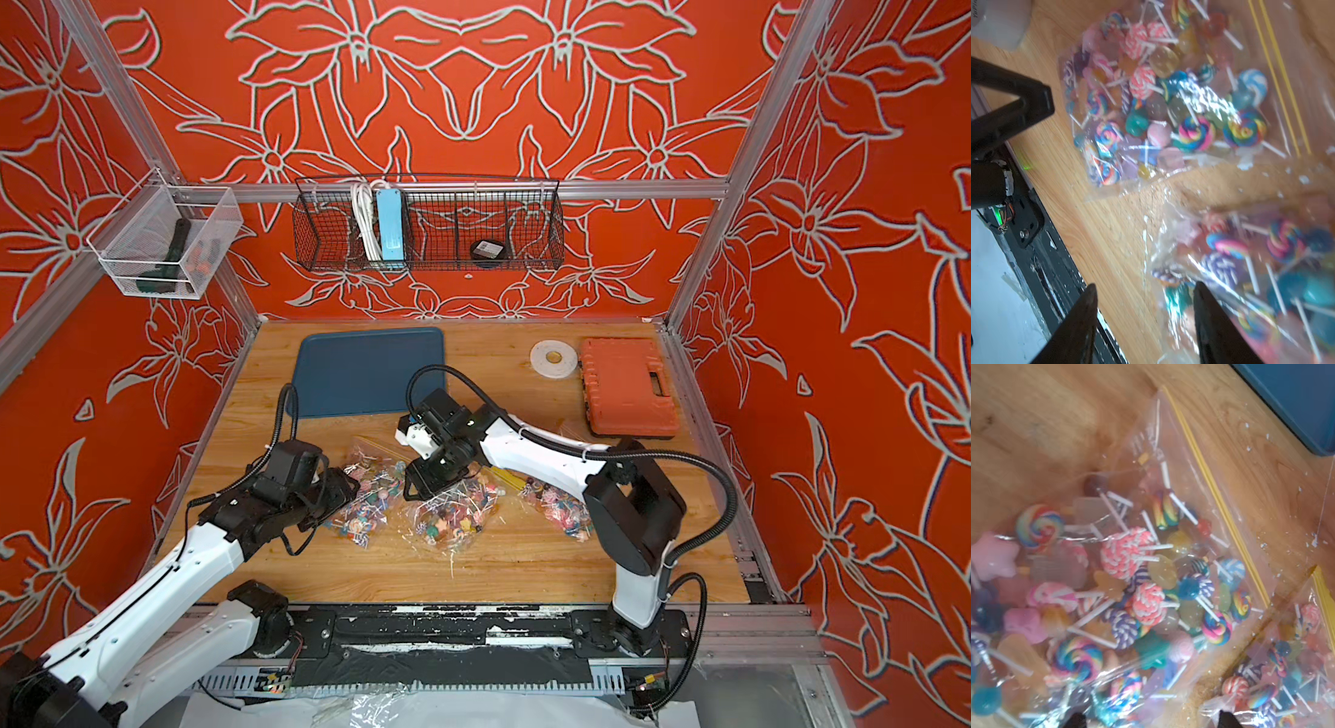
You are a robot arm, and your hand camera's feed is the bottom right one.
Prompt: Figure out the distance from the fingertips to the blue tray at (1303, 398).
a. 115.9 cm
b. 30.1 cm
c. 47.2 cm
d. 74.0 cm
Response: b

